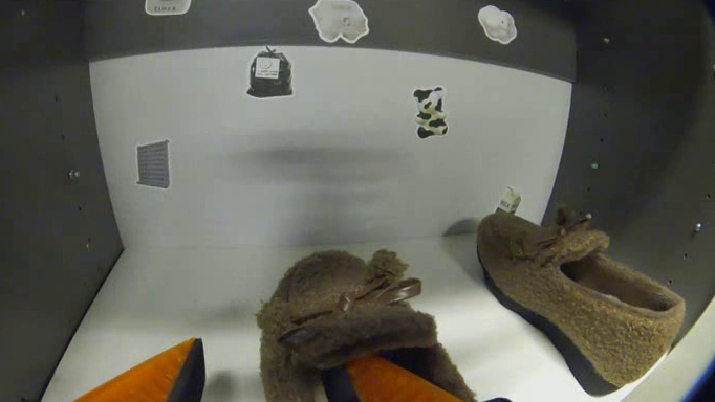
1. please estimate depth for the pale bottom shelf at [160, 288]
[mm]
232 millimeters, roughly.
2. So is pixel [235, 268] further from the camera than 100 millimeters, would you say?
Yes.
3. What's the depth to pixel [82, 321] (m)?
Its depth is about 0.168 meters.
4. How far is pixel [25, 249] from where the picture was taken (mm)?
Looks like 119 millimeters.
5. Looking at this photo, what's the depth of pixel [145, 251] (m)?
0.270 meters.
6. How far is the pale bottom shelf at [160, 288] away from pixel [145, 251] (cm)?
roughly 6.4 centimeters
